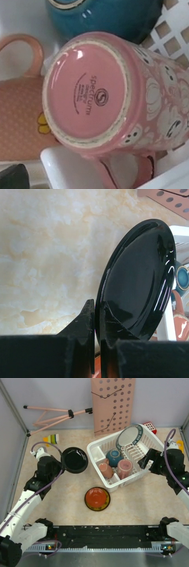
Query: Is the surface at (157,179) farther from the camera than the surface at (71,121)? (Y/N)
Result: N.
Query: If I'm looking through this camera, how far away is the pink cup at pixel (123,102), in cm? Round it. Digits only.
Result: 25
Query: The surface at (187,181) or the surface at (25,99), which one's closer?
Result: surface at (187,181)
